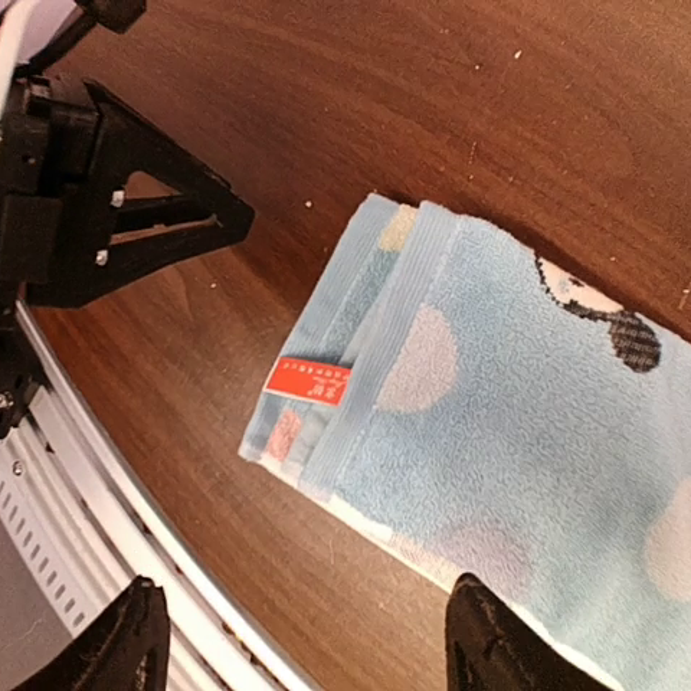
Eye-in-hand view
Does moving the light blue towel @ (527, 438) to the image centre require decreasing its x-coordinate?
yes

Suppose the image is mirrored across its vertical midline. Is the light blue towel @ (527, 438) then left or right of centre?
left

